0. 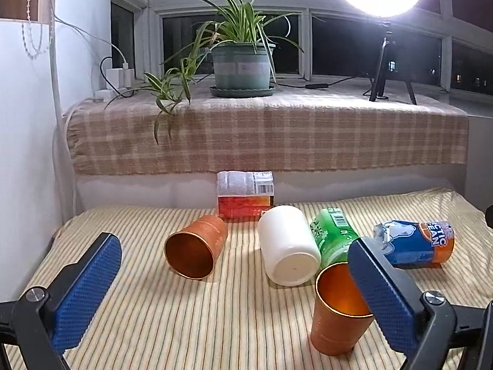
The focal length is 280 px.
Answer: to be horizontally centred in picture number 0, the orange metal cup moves left.
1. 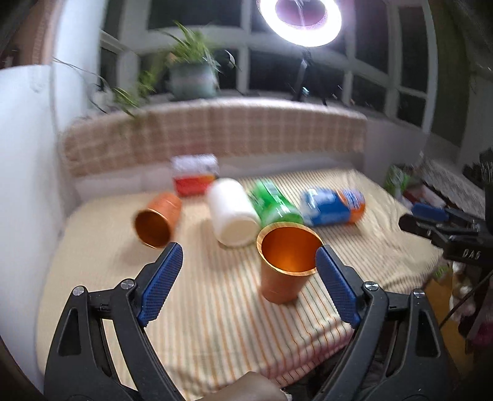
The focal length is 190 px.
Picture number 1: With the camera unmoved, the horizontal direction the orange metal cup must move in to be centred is right.
